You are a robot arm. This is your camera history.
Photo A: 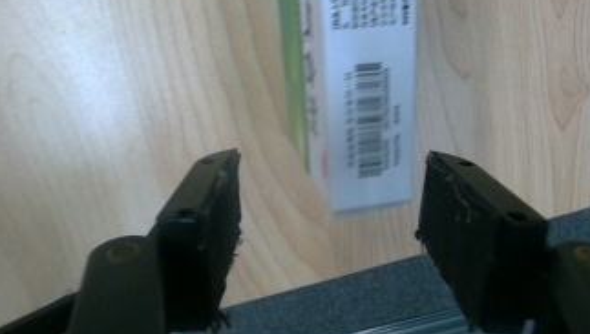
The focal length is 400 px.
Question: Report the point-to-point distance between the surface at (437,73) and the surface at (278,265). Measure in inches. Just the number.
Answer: 5.8

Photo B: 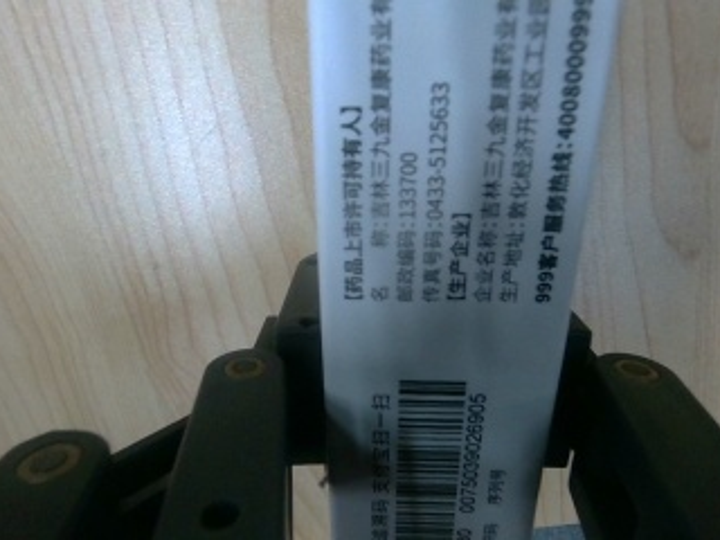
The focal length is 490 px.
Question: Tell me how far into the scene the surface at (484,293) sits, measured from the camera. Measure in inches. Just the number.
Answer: 2.5

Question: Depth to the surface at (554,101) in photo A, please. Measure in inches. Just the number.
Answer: 9.5

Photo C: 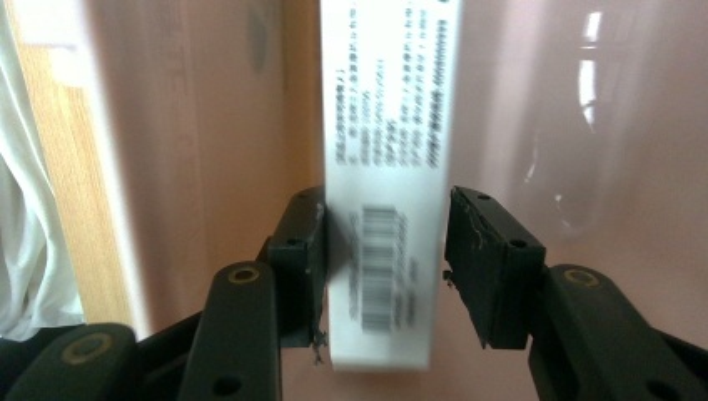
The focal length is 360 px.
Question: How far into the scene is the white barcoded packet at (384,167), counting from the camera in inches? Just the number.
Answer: 3.8

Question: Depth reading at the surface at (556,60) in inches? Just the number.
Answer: 6.3

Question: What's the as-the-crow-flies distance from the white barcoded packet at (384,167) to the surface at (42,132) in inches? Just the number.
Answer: 8.0

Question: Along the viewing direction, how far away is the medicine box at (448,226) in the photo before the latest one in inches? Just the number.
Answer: 2.4

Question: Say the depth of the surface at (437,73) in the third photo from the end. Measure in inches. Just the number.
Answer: 8.8

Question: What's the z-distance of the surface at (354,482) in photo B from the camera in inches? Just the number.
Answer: 3.1

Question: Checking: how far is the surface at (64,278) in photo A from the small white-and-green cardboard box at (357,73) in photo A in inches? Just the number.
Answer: 8.0

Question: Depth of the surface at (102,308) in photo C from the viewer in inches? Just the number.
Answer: 9.2

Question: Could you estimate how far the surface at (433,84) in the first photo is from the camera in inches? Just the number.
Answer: 8.9

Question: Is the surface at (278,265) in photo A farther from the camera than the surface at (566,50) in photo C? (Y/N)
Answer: Y

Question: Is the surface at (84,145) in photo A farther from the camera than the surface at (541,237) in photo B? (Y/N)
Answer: Y

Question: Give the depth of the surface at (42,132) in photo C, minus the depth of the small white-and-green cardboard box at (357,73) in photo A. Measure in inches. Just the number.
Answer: 2.8

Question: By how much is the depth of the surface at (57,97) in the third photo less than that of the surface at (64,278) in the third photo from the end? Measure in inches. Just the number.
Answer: 1.5

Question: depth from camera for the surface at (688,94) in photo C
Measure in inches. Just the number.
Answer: 6.2

